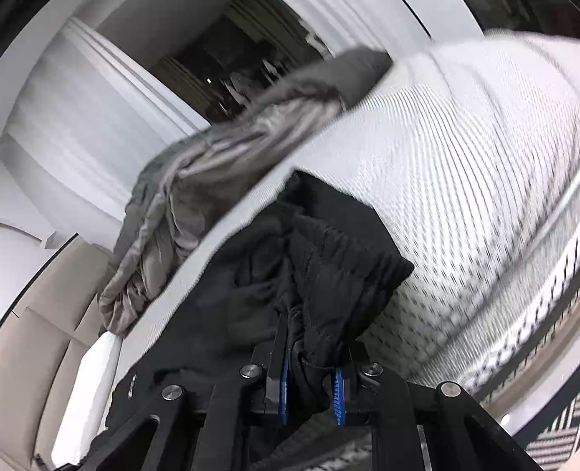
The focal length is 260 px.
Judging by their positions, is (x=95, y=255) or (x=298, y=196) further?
(x=95, y=255)

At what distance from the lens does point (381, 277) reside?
0.09 m

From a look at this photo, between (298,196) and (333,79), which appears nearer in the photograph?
(298,196)

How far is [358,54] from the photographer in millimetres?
703

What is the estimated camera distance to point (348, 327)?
3.40 inches

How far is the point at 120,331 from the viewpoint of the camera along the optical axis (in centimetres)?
97.2

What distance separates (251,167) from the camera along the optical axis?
2.744ft

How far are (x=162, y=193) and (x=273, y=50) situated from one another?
3.22 metres

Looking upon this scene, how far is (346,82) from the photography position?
684 mm

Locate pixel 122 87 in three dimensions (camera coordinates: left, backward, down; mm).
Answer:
(1273, -1410, -1140)

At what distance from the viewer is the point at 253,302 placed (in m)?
0.27

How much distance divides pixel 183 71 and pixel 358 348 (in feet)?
12.81

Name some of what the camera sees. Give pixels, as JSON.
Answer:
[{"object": "mattress", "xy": [484, 179]}, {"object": "pants", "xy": [297, 262]}]

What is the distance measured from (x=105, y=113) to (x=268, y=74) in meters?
2.36

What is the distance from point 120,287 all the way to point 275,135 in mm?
846

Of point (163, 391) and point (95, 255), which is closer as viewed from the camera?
point (163, 391)

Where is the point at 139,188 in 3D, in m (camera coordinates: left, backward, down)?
(0.603, -0.905, -0.199)

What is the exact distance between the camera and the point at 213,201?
904mm
